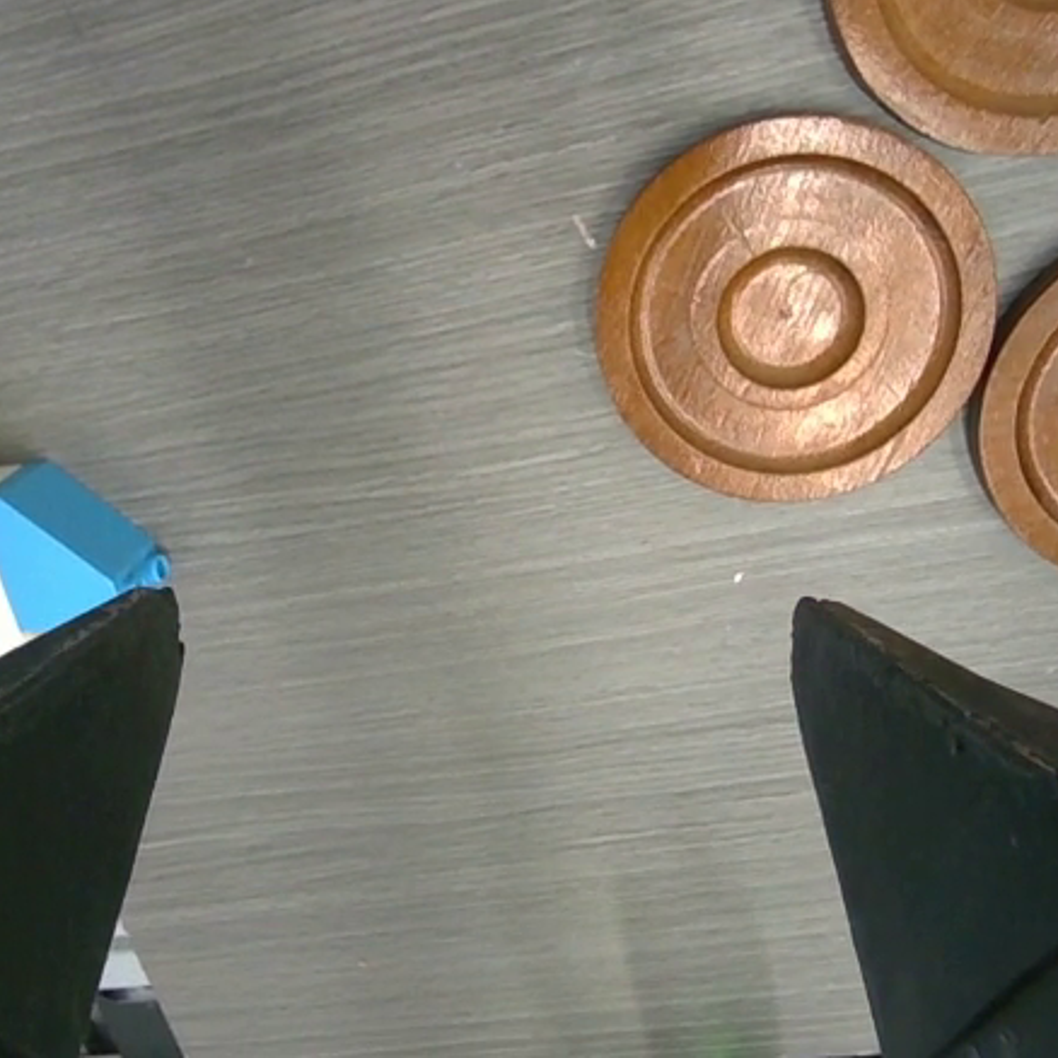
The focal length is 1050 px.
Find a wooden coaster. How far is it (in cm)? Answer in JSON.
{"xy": [803, 271], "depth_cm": 29.1}
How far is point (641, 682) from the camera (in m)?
0.35
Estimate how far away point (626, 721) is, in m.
0.36
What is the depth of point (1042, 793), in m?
0.08
